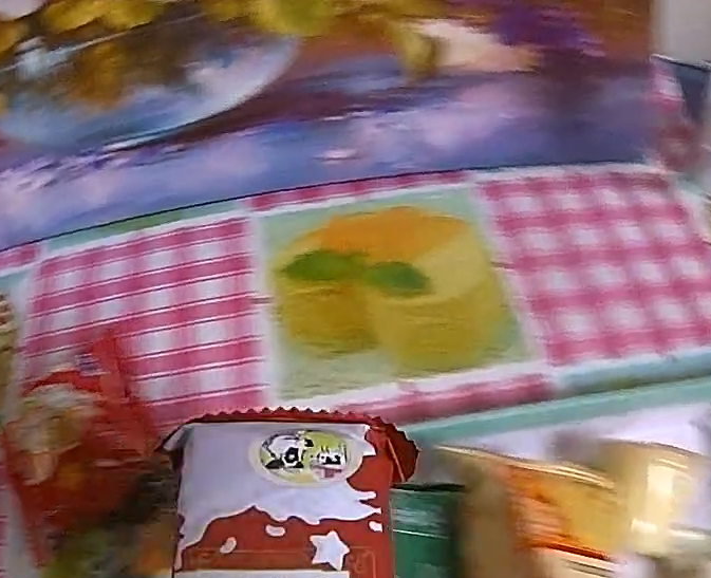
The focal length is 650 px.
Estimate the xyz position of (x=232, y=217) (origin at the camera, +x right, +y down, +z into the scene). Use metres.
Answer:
(-0.066, -0.040, 0.350)

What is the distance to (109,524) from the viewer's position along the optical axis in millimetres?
242

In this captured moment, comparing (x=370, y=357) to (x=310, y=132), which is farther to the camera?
(x=310, y=132)

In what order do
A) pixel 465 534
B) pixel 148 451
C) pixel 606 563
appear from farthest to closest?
pixel 148 451 → pixel 465 534 → pixel 606 563

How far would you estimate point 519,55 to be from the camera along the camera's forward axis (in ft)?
1.062

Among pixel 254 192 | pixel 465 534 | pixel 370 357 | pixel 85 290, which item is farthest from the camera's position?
pixel 254 192

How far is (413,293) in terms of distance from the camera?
1.012 ft

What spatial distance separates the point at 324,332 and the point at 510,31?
185 mm

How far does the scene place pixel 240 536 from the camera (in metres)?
0.104

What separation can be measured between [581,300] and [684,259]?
0.239ft

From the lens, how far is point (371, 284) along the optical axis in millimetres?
313

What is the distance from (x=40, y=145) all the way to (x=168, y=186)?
0.075 metres

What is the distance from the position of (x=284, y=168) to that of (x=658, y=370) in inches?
8.47

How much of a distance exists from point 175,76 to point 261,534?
267 mm

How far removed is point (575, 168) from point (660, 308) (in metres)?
0.104

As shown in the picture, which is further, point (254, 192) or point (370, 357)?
point (254, 192)

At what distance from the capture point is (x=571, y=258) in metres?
0.319

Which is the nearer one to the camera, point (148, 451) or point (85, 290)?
point (148, 451)

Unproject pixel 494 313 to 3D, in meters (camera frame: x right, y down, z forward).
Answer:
(0.065, 0.010, 0.299)

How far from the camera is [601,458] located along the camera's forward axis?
221 mm

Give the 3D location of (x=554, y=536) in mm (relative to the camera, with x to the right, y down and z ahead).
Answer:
(58, 67, 168)

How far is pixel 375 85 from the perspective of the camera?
32.7 centimetres

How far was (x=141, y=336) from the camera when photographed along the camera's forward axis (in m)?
0.303
